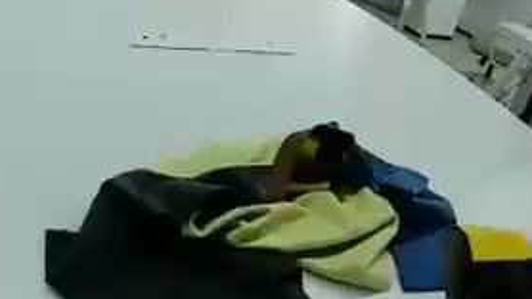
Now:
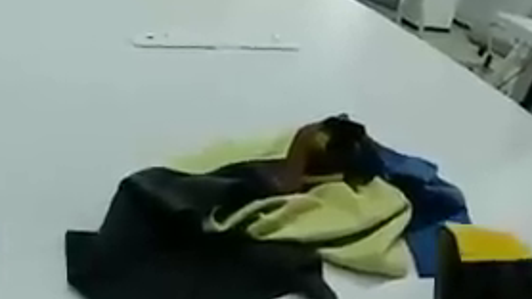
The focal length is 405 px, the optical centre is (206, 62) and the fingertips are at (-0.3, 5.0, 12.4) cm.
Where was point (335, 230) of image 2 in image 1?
[319, 241]
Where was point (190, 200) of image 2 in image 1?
[171, 204]
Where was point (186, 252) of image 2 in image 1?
[165, 256]
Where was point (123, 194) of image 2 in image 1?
[104, 195]
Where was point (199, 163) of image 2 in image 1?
[185, 167]
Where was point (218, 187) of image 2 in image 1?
[201, 192]
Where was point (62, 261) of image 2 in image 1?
[40, 260]
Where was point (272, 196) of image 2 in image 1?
[255, 203]
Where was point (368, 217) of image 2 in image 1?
[353, 228]
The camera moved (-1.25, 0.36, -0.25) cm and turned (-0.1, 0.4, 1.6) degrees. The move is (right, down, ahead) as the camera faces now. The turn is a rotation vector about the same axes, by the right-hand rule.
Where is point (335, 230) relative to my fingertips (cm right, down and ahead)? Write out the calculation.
Match in image 1: (319, 241)
Lens distortion: too large to triangulate
Estimated depth ≈ 30.3 cm
Right of the camera ≈ 10.7 cm
Down from the camera ≈ 14.0 cm
From the fingertips = (right, down, depth) − fingertips = (10.7, 14.0, 30.3) − (-0.3, 5.0, 12.4) = (11.0, 9.0, 17.9) cm
Would closing now pinch that exact spot? no
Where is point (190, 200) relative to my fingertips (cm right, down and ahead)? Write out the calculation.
Match in image 1: (171, 204)
Lens distortion: small
Without the rotation = (171, 204) rotated by (0.1, -0.4, -1.6) degrees = (172, 204)
Disparity in x = 172 − 190 = -18 px
Pixels from centre = 172 − 206 = -34 px
Depth = (focal length × move right − pixels from centre × move ahead) ÷ disparity = (405 × (-1.25) − (-34) × (-0.25)) ÷ (-18) = (-506.25 − 8.5) ÷ (-18) = -514.75 ÷ (-18) = 28.6 cm
Right of the camera ≈ -1.2 cm
Down from the camera ≈ 10.1 cm
From the fingertips = (right, down, depth) − fingertips = (-1.2, 10.1, 28.6) − (-0.3, 5.0, 12.4) = (-0.9, 5.1, 16.2) cm
Would closing now pinch that exact spot? no
